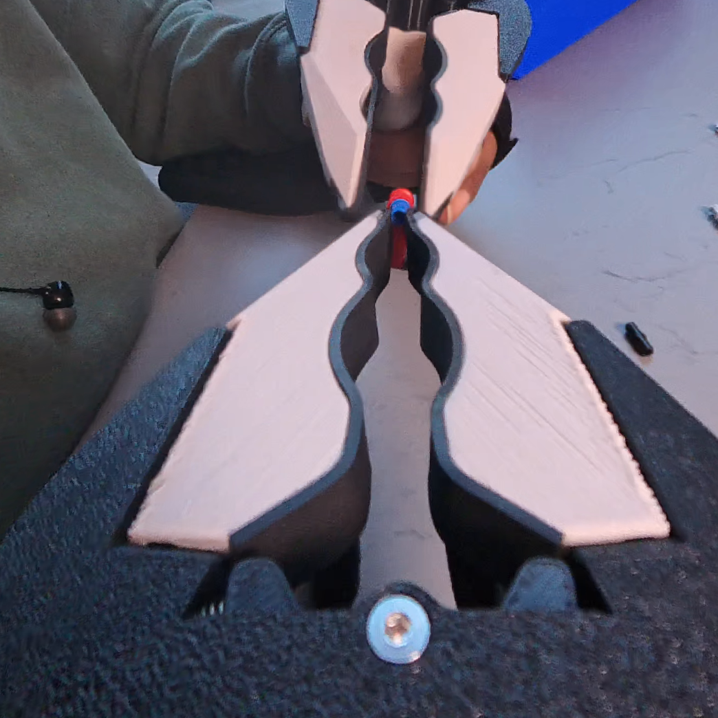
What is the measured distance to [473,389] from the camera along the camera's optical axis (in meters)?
0.084

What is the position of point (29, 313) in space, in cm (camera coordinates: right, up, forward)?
(-14.1, 2.3, 25.5)

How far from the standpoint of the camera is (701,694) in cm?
5.0

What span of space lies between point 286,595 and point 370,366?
0.196 metres

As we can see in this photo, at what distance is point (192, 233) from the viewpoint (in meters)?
0.370

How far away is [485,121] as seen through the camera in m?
0.168

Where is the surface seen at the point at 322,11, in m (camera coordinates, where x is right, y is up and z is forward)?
(-0.012, 0.128, 0.186)

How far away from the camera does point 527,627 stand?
0.055 meters

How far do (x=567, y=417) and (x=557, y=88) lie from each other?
1.272 feet

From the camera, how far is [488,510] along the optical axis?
0.232ft

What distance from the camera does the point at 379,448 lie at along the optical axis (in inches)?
9.01

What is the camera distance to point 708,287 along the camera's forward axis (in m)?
0.234

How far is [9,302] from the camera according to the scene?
0.817 feet

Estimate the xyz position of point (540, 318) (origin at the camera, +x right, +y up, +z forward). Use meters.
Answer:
(0.033, 0.008, 0.095)
